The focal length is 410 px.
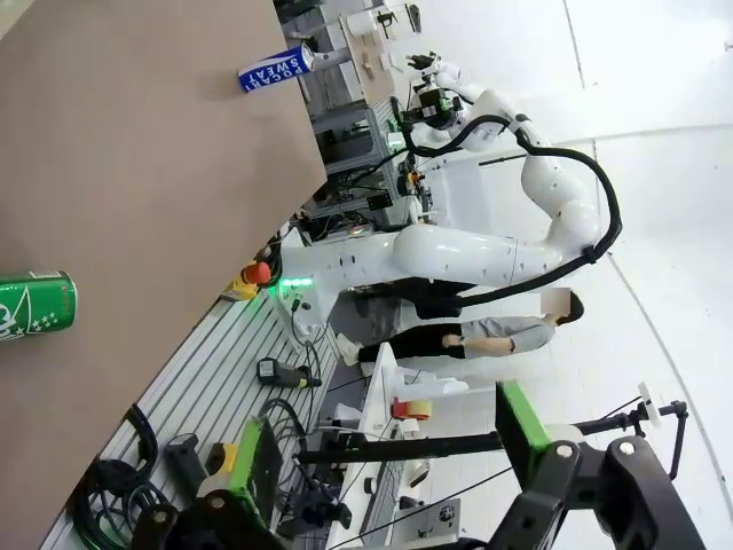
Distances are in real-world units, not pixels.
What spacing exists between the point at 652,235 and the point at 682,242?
0.399 m

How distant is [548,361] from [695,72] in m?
3.543

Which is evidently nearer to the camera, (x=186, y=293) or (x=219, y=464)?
(x=186, y=293)

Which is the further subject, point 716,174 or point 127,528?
point 716,174

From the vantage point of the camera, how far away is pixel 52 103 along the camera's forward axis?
291mm

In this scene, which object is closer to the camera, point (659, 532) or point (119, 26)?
point (659, 532)

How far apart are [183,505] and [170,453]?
0.095m

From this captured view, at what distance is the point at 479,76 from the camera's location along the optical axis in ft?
12.484

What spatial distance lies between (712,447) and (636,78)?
3.626m

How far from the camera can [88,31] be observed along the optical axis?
0.323 metres

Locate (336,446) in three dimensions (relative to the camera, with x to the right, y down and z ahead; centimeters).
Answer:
(-9.8, 38.3, 100.9)

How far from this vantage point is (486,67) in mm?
3736

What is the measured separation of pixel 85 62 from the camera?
1.071 ft

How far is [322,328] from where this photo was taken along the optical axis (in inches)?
44.78

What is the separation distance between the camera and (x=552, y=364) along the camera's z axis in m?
3.327

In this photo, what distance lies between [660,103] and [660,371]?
2860 mm

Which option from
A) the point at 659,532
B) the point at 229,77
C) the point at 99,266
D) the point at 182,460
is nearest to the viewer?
the point at 659,532

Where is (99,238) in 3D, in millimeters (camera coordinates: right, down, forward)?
(-286, -60, 361)

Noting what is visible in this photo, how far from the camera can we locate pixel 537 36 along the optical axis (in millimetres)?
3425

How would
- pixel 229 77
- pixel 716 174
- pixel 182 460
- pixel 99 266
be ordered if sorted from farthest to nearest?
1. pixel 716 174
2. pixel 229 77
3. pixel 182 460
4. pixel 99 266

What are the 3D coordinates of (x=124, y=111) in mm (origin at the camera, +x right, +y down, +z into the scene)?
(-298, -220, 396)

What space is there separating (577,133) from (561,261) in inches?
154.28

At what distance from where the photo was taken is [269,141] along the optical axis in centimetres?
75.4
